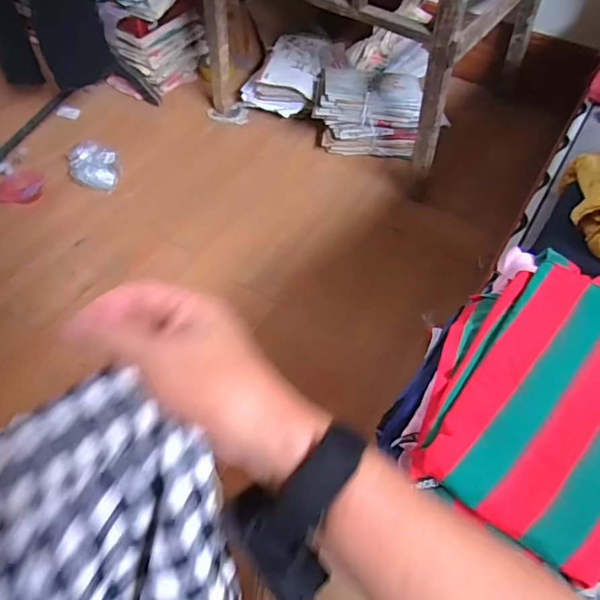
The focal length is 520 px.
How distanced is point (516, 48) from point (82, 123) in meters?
1.493

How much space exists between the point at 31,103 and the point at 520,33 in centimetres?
163.6

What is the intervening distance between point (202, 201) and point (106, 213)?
0.959ft

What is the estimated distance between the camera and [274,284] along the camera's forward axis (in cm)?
136.2

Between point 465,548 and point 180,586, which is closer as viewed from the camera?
point 465,548

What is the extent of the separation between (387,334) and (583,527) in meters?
0.829

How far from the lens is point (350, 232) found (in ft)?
4.776

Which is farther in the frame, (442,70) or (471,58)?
(471,58)

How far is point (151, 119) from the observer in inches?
71.66

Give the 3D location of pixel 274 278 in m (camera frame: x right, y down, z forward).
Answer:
(-0.067, -0.056, 1.373)

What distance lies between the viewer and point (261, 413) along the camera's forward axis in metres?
0.262

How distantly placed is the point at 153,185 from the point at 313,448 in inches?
59.98

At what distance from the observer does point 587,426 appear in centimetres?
46.2

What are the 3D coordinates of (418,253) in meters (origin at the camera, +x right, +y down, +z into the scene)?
(0.308, -0.120, 1.339)

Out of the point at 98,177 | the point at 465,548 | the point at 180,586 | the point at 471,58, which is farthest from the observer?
the point at 471,58

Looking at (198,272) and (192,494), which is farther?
(198,272)

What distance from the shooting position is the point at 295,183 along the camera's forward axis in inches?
63.56

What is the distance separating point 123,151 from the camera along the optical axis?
5.615ft

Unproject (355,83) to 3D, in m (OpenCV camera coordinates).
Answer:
(0.174, -0.679, 1.620)

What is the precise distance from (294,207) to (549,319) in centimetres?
110.2

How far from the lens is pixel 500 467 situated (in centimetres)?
45.4

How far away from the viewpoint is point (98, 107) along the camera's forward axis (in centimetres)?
183.7

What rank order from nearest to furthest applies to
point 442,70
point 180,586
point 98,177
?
1. point 180,586
2. point 442,70
3. point 98,177
